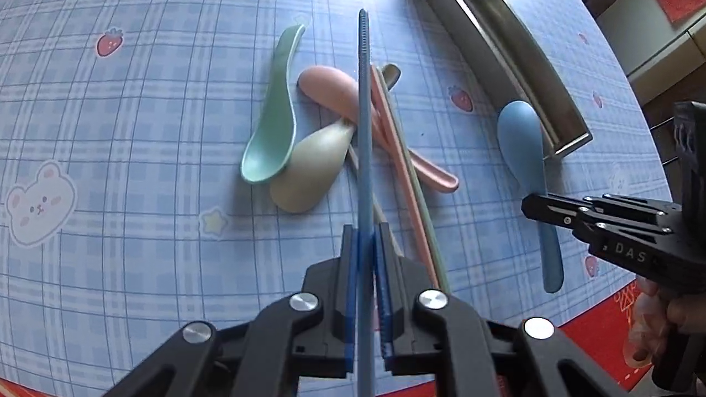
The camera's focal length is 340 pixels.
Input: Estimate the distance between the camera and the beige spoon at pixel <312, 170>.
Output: 22.1 centimeters.
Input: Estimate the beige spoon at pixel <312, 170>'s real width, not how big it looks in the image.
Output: 3.5 centimeters.
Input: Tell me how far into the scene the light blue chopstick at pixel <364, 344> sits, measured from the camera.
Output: 10.8 centimeters.
